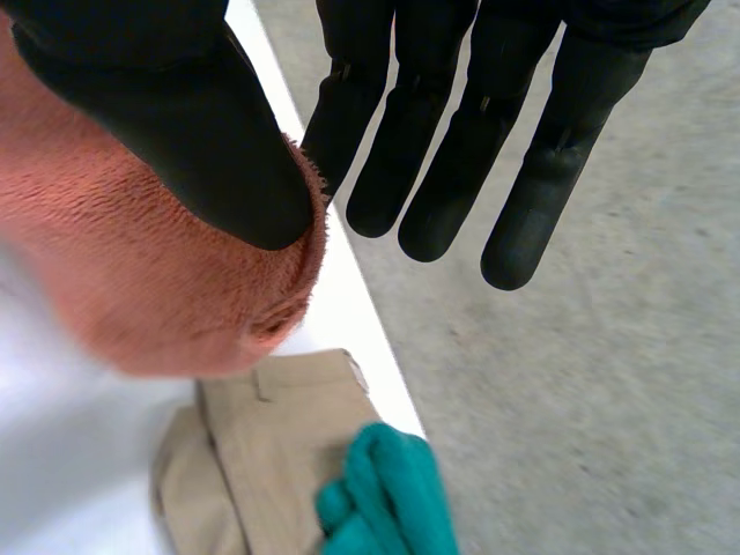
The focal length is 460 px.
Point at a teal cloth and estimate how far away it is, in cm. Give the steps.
Position in the image: (389, 491)
Edges: (322, 488), (444, 488)
Size in pixels = 444 − 322 = 122 px
Actual size ≈ 8.8 cm
Depth = focal length × actual size ÷ size in pixels = 460 × 8.8 ÷ 122 = 33.2 cm
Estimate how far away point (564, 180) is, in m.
0.114
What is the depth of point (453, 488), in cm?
72.4
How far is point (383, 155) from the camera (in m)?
0.132
